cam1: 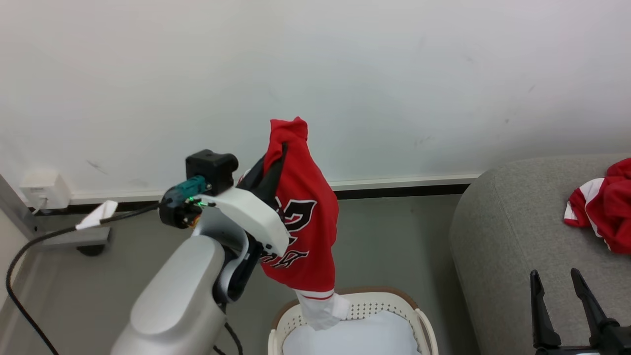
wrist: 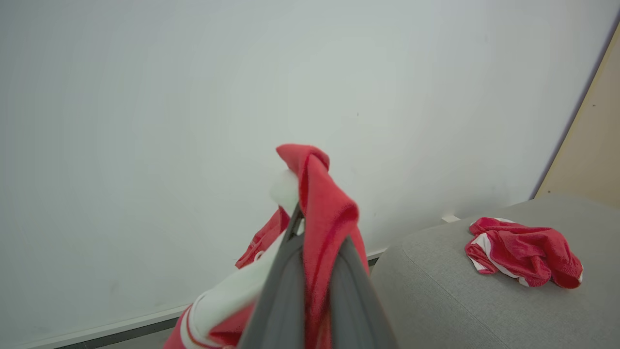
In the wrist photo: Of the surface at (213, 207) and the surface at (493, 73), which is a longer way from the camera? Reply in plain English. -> That's the surface at (493, 73).
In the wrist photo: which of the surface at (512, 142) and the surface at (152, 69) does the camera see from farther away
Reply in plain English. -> The surface at (512, 142) is the farther one.
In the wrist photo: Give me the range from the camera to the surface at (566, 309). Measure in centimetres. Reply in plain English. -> I'd estimate 40.6 cm.
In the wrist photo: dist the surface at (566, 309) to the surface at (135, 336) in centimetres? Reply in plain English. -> They're about 99.1 cm apart.
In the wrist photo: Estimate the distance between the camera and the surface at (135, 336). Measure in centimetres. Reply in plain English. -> I'd estimate 61.2 cm.
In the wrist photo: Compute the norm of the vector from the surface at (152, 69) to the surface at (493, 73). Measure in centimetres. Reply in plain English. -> Straight line: 99.8 cm.
